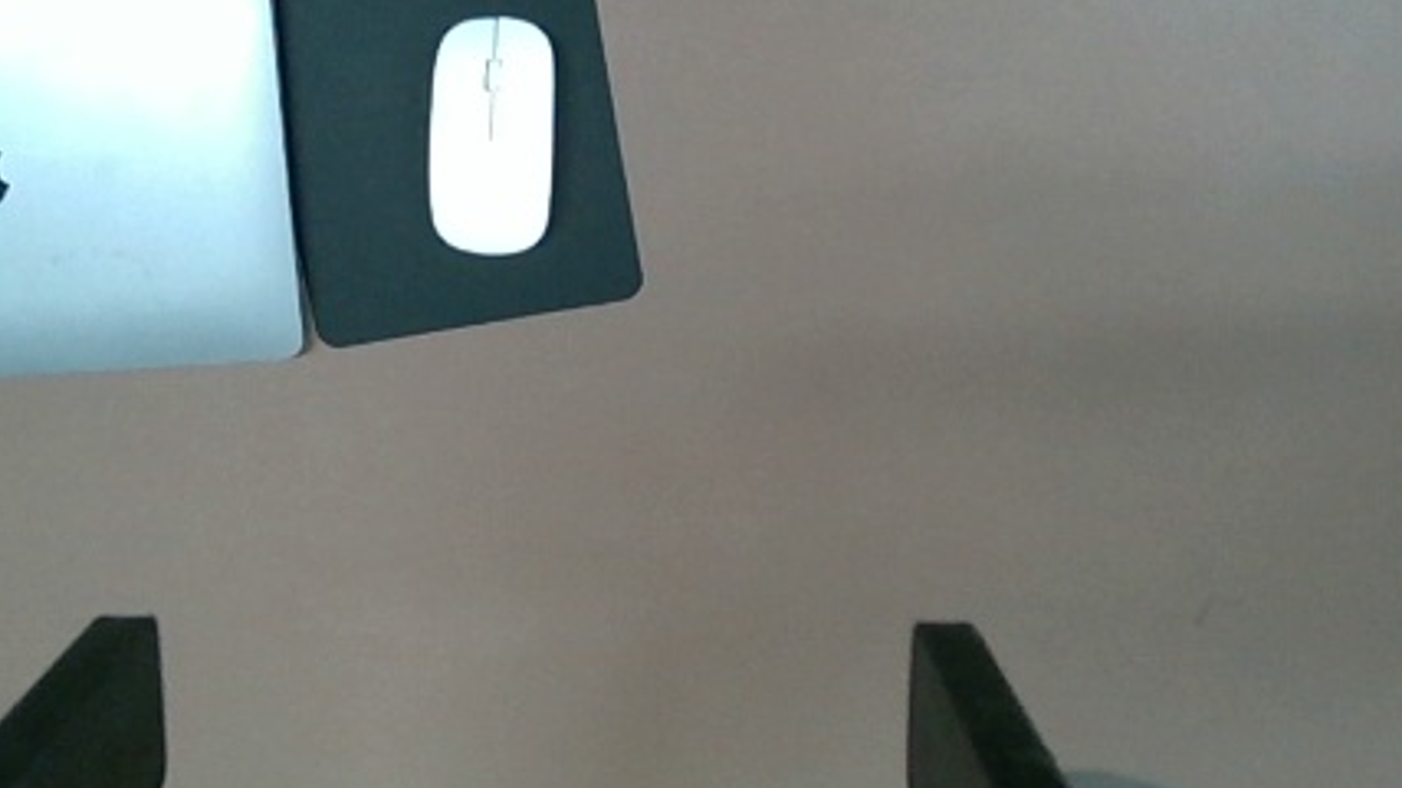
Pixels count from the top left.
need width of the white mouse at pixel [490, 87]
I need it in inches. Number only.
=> 2.3
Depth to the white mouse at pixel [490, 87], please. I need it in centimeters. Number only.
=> 59.9
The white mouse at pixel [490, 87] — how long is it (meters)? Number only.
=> 0.113
